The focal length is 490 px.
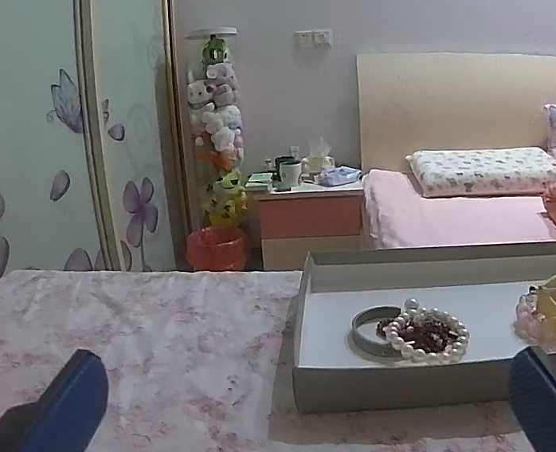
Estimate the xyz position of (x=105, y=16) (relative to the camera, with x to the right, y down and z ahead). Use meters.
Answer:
(-0.622, -0.737, 1.552)

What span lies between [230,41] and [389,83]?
0.78 meters

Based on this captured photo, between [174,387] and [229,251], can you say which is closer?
[174,387]

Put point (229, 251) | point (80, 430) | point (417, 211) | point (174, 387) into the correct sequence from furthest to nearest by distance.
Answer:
point (229, 251), point (417, 211), point (174, 387), point (80, 430)

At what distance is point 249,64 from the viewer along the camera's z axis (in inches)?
88.55

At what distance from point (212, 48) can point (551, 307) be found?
2017 millimetres

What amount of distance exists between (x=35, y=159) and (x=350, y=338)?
3.737 ft

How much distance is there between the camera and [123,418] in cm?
30.0

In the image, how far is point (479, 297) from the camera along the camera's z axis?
1.399 ft

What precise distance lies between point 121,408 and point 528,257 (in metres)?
0.41

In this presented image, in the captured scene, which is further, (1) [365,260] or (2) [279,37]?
(2) [279,37]

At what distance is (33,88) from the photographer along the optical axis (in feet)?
3.92

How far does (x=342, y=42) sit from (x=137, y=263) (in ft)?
4.44

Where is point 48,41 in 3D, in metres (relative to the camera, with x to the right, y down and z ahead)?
(-0.678, -0.534, 1.251)

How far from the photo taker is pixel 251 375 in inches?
13.60

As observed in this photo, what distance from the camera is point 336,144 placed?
2309mm

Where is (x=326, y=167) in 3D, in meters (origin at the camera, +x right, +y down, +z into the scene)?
(0.220, -0.266, 2.193)

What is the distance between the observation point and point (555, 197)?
4.818ft

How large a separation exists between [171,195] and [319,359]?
200.4 centimetres

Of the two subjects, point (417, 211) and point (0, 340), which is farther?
point (417, 211)

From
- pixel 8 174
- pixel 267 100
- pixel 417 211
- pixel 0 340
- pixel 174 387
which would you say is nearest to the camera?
pixel 174 387

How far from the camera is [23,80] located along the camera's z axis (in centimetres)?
114.2

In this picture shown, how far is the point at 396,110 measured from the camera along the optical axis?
7.133 feet
